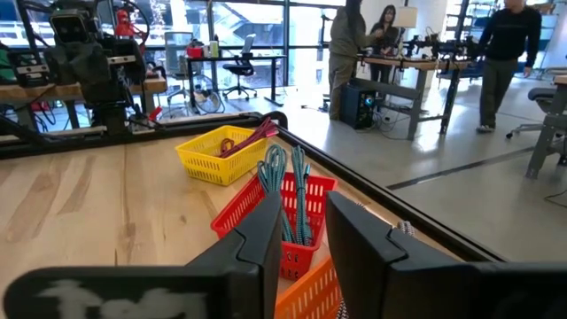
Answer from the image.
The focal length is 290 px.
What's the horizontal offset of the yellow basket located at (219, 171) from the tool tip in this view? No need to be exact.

left: 0.11 meters

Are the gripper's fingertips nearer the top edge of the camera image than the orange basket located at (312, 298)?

yes

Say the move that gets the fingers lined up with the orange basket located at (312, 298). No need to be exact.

right: 0.01 meters, down: 0.13 meters

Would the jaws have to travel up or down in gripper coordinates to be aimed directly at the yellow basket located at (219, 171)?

down

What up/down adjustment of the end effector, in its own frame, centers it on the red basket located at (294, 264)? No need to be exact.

down: 0.14 meters

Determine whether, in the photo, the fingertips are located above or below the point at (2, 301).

above

